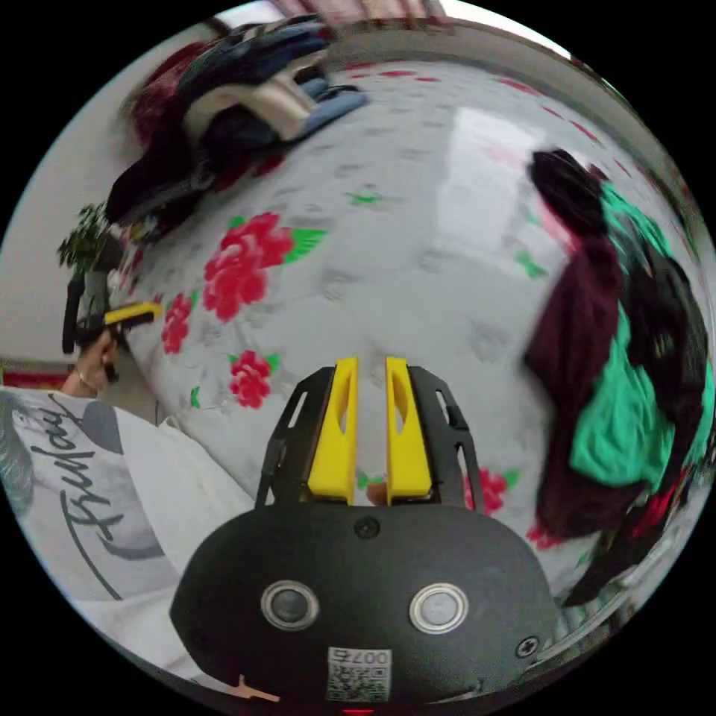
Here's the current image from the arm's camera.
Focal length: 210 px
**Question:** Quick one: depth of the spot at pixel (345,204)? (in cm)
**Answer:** around 31.0 cm

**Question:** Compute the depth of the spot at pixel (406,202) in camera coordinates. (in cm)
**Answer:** around 28.4 cm

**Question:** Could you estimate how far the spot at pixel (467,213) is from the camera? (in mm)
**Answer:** around 259 mm

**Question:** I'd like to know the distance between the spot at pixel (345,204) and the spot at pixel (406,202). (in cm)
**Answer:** around 10.7 cm

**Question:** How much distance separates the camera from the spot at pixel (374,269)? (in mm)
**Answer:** around 286 mm

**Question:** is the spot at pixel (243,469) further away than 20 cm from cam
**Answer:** yep

